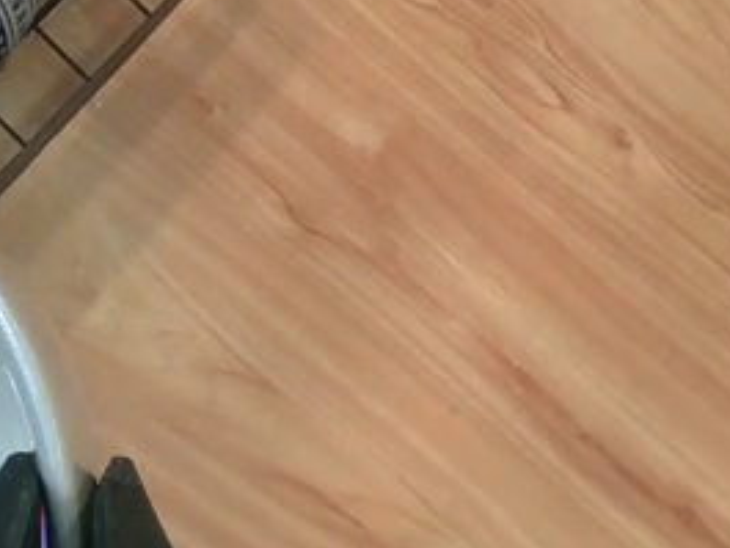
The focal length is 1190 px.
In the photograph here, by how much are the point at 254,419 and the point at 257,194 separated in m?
0.090

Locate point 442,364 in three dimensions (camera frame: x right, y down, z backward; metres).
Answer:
(0.029, 0.037, -0.498)

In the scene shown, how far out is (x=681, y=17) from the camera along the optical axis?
56.0 cm

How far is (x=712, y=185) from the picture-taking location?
1.818 feet

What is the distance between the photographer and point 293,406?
473 mm

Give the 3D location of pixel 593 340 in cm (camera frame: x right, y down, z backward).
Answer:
(9.2, 2.8, -52.4)

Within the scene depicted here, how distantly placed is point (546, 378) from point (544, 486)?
44 mm

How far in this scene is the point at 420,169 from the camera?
50.6 centimetres

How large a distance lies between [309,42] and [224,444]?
0.552 feet

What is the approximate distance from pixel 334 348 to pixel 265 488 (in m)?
0.063

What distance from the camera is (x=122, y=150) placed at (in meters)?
0.461

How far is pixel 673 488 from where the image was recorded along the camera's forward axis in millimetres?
528

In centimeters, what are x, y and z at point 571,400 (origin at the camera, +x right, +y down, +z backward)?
(8.2, 5.3, -51.6)

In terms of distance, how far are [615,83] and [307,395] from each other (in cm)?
19.4

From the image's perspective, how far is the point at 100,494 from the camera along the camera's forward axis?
0.121 m

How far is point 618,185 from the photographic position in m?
0.538

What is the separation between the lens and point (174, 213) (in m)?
0.466
